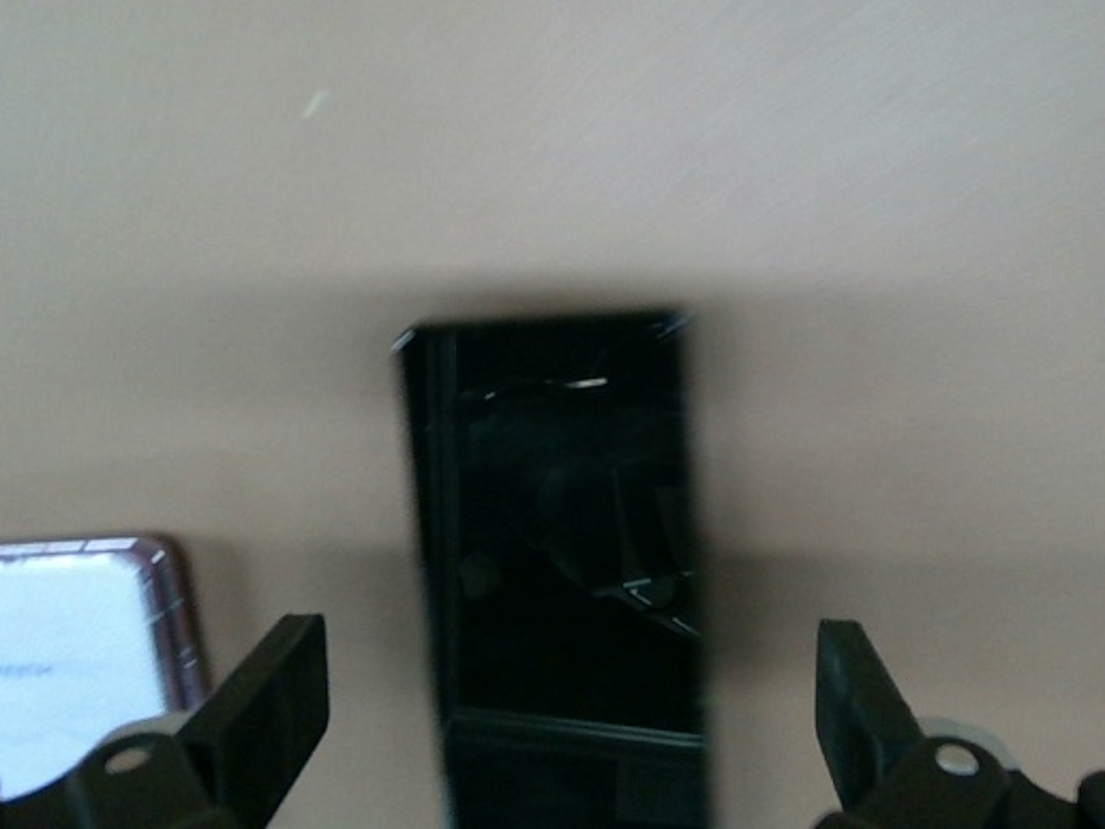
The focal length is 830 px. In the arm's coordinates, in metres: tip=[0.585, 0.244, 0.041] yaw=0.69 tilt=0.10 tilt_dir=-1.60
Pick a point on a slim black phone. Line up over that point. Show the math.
Slim black phone: pixel (555, 551)
Where the gripper would land: (591, 561)
Error right in the picture ≈ -0.009 m
Error up in the picture ≈ 0.002 m
Picture right, in the arm's axes = (cos(yaw), sin(yaw)) = (cos(0.69), sin(0.69)) = (0.771, 0.637)
Picture up, in the arm's axes = (-sin(yaw), cos(yaw)) = (-0.637, 0.771)
Move = error right · picture right + error up · picture up = -0.009 · (0.771, 0.637) + 0.002 · (-0.637, 0.771) = (-0.008, -0.004) m
New position = tip + move = (0.585, 0.244) + (-0.008, -0.004) = (0.577, 0.240) m
Length of the move = √((-0.008)² + (-0.004)²) = 0.009 m
Lined up already (within 0.02 m)? 0.009 < 0.02, so yes
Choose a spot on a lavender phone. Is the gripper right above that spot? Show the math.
Lavender phone: pixel (54, 628)
Where the gripper would land: (591, 561)
Error right in the picture ≈ -0.143 m
Error up in the picture ≈ -0.024 m
Picture right, in the arm's axes = (cos(yaw), sin(yaw)) = (cos(0.69), sin(0.69)) = (0.771, 0.637)
Picture up, in the arm's axes = (-sin(yaw), cos(yaw)) = (-0.637, 0.771)
Move = error right · picture right + error up · picture up = -0.143 · (0.771, 0.637) + (-0.024) · (-0.637, 0.771) = (-0.095, -0.110) m
New position = tip + move = (0.585, 0.244) + (-0.095, -0.110) = (0.490, 0.134) m
Length of the move = √((-0.095)² + (-0.110)²) = 0.145 m
Lined up (within 0.02 m)? 0.145 ≥ 0.02, so no
